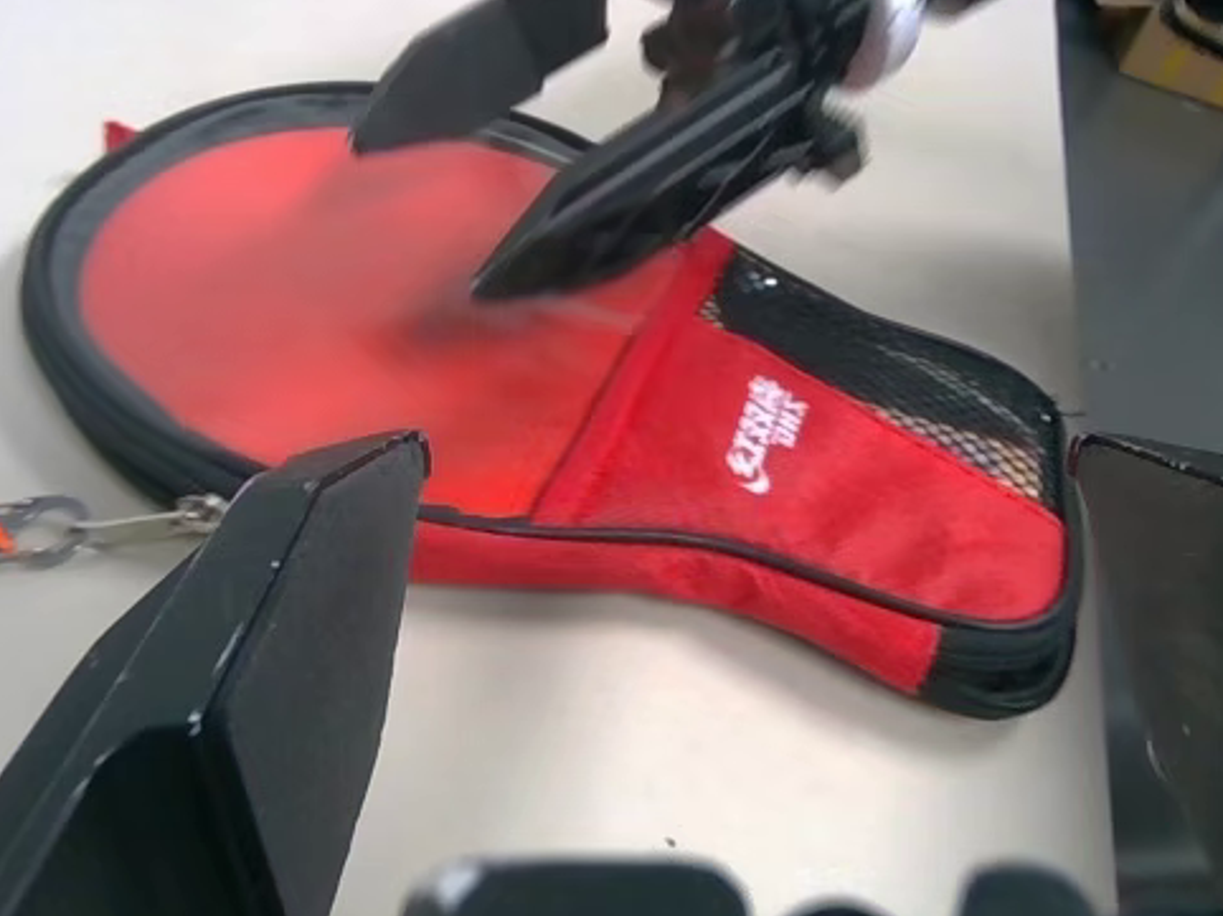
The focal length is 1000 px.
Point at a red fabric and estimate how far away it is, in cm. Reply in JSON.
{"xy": [331, 348], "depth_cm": 24.3}
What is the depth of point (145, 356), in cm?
22.6
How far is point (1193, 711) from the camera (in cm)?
8.1
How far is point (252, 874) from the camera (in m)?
0.063
